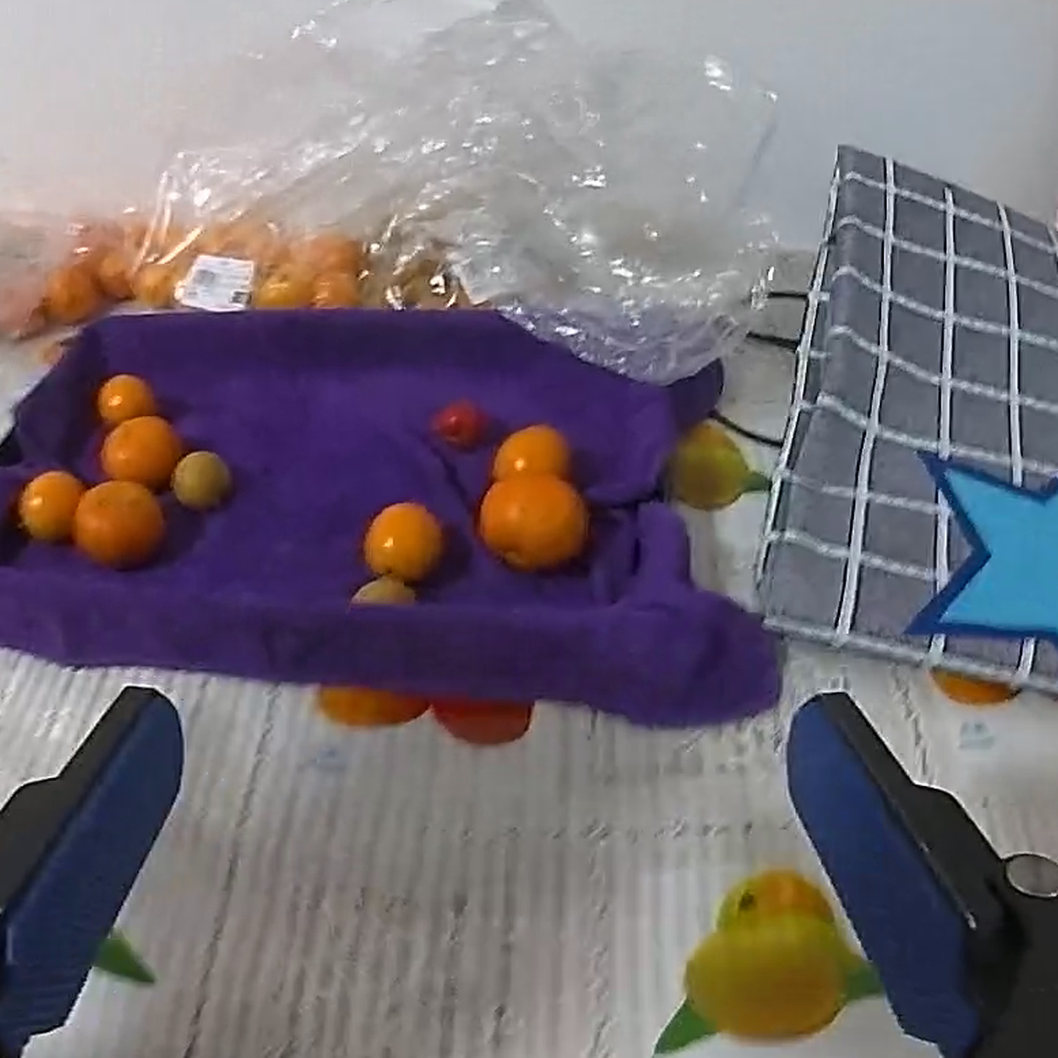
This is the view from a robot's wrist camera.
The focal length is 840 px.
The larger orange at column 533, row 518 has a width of 0.044 m.
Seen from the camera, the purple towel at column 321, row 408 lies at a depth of 0.448 m.
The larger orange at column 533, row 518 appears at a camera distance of 0.330 m.
